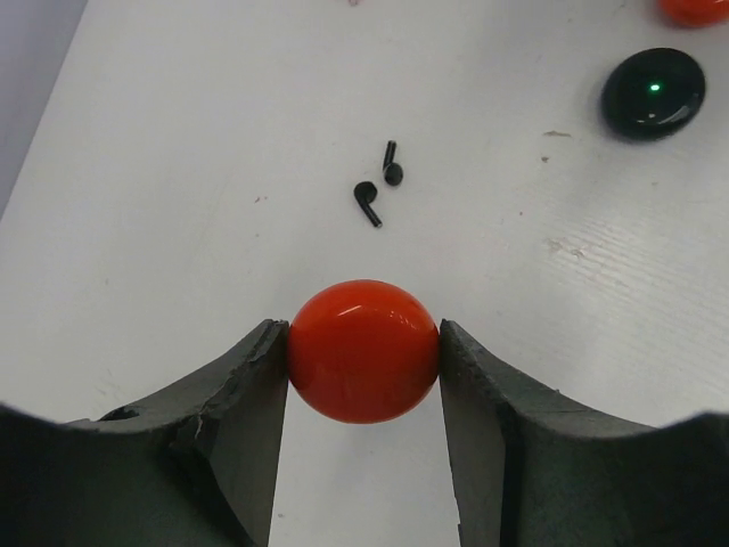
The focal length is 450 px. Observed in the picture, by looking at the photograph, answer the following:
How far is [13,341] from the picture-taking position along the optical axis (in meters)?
0.454

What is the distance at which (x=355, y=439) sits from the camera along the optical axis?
306mm

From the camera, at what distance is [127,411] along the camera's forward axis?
76mm

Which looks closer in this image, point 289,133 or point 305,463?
point 305,463

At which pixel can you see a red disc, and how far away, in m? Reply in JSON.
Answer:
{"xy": [365, 351], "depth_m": 0.135}

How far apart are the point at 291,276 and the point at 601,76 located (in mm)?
239

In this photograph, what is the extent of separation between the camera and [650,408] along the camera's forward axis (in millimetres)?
242

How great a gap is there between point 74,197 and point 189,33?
0.192 metres

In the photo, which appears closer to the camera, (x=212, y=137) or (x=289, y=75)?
(x=289, y=75)

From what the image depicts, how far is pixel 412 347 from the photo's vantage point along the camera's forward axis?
13.7 cm

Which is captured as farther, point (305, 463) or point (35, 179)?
point (35, 179)

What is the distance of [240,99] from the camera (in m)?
0.360

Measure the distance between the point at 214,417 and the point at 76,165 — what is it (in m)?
0.457

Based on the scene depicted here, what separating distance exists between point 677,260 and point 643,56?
111 mm

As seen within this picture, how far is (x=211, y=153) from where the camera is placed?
1.210 feet

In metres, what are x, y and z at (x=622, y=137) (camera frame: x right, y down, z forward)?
(0.148, -0.081, 0.255)

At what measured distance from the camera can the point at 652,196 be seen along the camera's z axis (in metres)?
0.248

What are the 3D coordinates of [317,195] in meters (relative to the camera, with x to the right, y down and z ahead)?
(-0.035, -0.061, 0.328)
